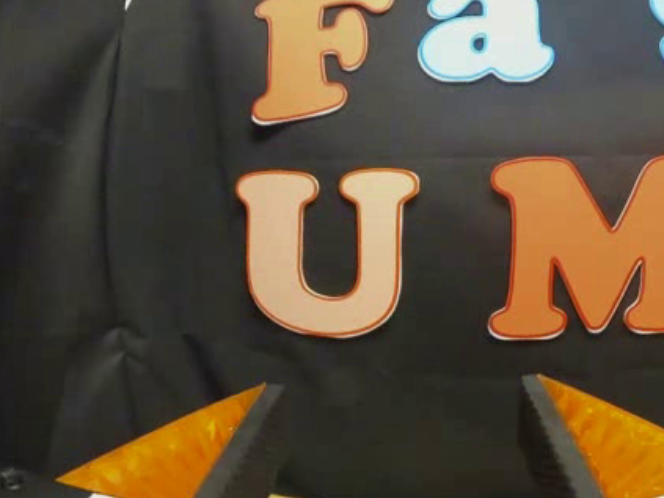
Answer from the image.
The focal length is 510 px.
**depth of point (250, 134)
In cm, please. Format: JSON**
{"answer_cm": 78.6}

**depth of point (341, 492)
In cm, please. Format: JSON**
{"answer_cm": 78.3}

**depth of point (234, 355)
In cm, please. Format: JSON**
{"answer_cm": 82.4}

